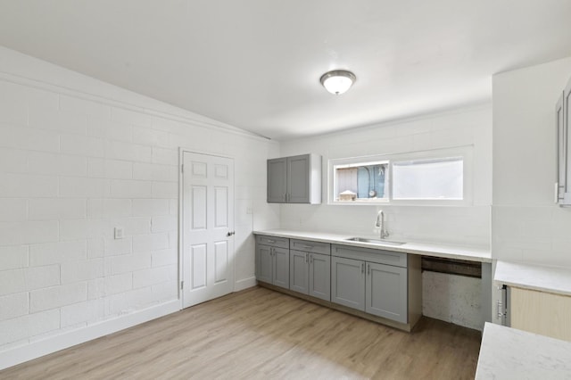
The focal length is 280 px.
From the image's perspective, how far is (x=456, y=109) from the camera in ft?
10.4

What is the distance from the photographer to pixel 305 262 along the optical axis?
12.4ft

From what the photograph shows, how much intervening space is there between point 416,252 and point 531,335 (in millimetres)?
1955

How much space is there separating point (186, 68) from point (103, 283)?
2.29 meters

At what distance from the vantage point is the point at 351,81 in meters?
2.46

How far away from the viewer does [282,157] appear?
15.3 ft

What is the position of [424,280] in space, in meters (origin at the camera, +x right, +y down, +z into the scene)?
(1.68, 1.10, 3.34)

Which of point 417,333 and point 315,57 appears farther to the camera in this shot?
point 417,333

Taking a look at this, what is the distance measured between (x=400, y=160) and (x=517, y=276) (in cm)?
199

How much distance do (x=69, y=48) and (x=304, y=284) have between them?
11.5 ft

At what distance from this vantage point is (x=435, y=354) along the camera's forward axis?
98.4 inches

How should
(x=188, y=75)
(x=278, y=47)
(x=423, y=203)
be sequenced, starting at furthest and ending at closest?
1. (x=423, y=203)
2. (x=188, y=75)
3. (x=278, y=47)

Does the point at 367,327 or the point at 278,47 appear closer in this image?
the point at 278,47

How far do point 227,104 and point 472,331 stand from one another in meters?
3.72

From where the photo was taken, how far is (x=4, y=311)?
7.43ft

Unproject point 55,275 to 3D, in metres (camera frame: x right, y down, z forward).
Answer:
(-2.10, 0.78, 2.51)

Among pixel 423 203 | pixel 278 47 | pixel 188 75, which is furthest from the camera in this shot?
pixel 423 203

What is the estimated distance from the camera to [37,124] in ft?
8.04

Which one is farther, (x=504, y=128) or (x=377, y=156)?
(x=377, y=156)

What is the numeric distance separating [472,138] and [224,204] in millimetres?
3236

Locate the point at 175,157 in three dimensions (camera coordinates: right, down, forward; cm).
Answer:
(-139, -41, 347)

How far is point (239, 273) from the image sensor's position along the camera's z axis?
424cm

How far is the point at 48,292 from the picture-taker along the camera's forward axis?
2.48 m
